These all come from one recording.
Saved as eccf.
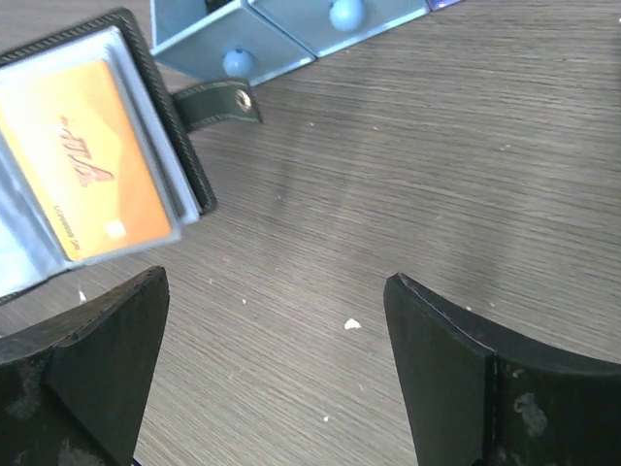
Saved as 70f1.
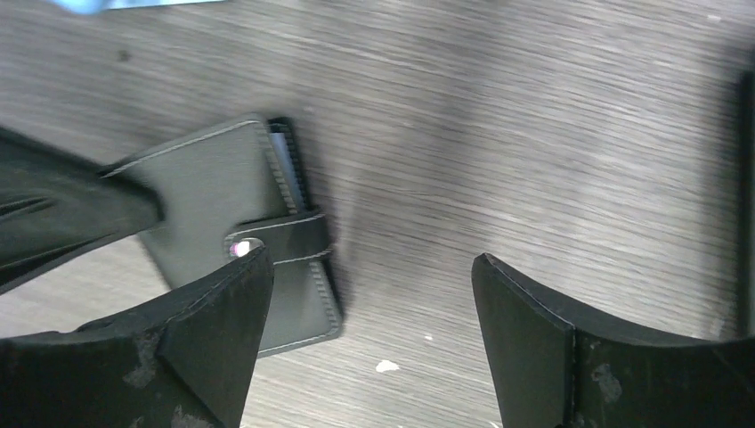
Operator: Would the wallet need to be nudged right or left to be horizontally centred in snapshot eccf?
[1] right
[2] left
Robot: 1
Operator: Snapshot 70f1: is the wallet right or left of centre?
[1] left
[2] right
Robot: 1
